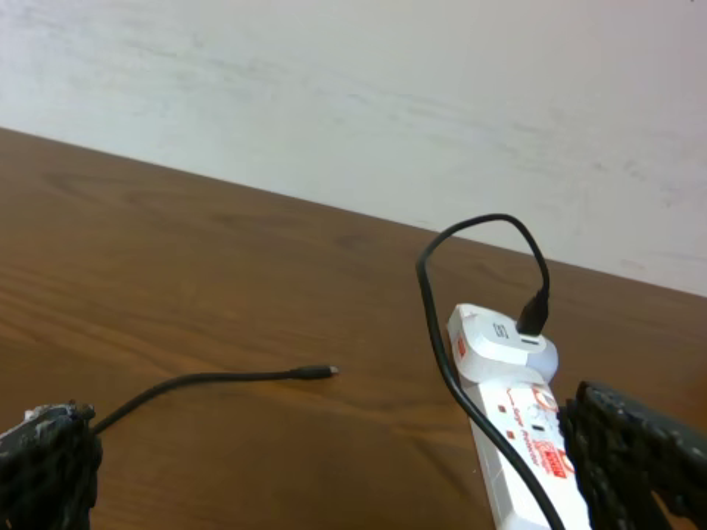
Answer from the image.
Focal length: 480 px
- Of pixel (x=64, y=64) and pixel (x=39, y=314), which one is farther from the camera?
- Probably pixel (x=64, y=64).
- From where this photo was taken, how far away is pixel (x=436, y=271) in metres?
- Its depth is about 0.539m.
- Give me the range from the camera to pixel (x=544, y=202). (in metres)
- The camera is 0.617m from pixel (x=544, y=202).
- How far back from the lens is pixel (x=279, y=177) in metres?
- Somewhere near 0.611m.
